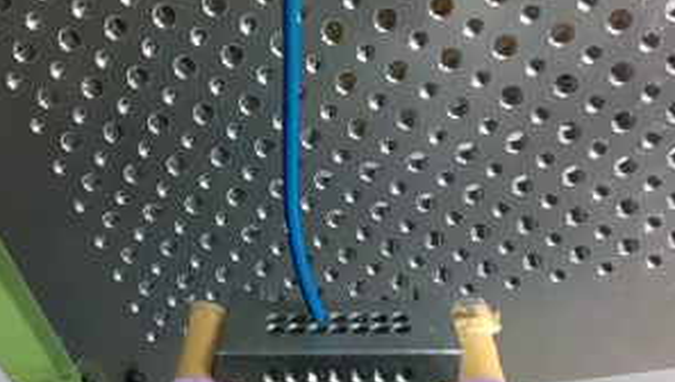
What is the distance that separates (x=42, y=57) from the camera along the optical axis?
272mm

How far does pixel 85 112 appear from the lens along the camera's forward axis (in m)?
0.284

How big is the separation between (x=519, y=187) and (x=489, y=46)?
0.066 m

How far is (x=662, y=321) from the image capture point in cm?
31.9

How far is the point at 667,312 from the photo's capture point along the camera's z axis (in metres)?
0.316

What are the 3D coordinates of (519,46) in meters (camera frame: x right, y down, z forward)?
(0.067, -0.053, 0.258)

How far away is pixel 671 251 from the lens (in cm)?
29.9

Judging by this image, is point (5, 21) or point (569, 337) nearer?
point (5, 21)

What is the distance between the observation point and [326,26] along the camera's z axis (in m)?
0.260

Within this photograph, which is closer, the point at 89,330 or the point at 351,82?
the point at 351,82

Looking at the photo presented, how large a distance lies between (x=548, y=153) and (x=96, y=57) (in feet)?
0.605

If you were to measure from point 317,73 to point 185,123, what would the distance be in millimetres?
59

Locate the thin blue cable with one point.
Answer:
[294, 142]

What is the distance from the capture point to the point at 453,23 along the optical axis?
25.6 cm

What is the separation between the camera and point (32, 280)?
332 millimetres

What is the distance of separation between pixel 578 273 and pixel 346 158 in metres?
0.118

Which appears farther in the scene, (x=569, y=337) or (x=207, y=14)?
(x=569, y=337)

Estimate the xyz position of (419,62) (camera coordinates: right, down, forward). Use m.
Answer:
(0.031, -0.049, 0.263)
